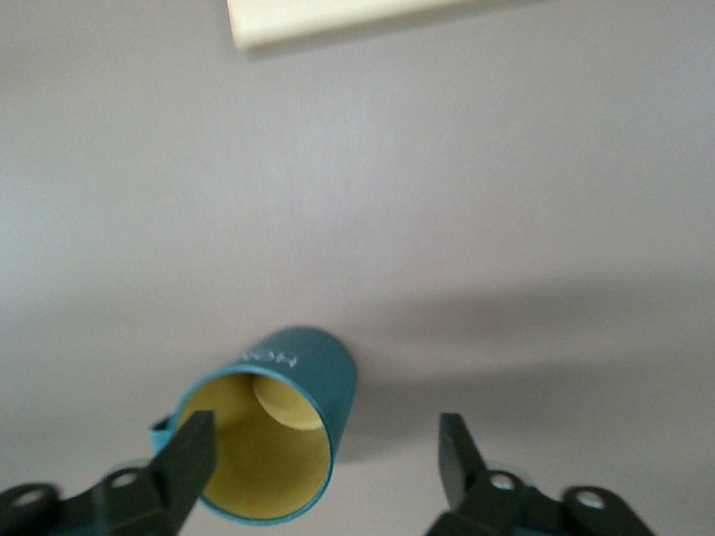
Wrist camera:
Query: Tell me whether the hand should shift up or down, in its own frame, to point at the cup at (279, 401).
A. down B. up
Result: A
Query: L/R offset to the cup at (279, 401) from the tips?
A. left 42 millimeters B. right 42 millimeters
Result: A
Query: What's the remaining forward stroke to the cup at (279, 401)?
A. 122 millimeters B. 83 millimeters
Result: A
